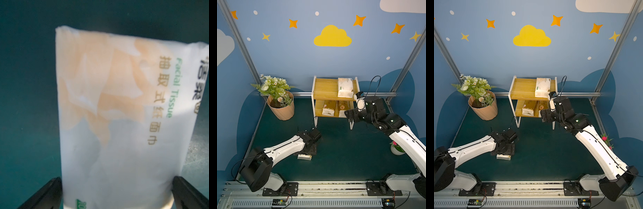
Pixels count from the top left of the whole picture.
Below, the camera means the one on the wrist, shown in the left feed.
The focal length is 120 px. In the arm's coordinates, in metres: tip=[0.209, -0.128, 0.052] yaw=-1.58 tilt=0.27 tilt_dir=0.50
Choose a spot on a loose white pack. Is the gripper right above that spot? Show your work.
Loose white pack: pixel (123, 108)
Where the gripper would land: (122, 147)
Error right in the image ≈ 0.005 m
Error up in the image ≈ 0.056 m
Image right, in the arm's axes = (cos(yaw), sin(yaw)) = (cos(-1.58), sin(-1.58)) = (-0.009, -1.000)
Image up, in the arm's axes = (-sin(yaw), cos(yaw)) = (1.000, -0.009)
Move = error right · image right + error up · image up = 0.005 · (-0.009, -1.000) + 0.056 · (1.000, -0.009) = (0.056, -0.006) m
Target = tip + move = (0.209, -0.128) + (0.056, -0.006) = (0.265, -0.134) m
Distance to move = √(0.056² + (-0.006)²) = 0.056 m
Lined up (within 0.02 m)? 0.056 ≥ 0.02, so no
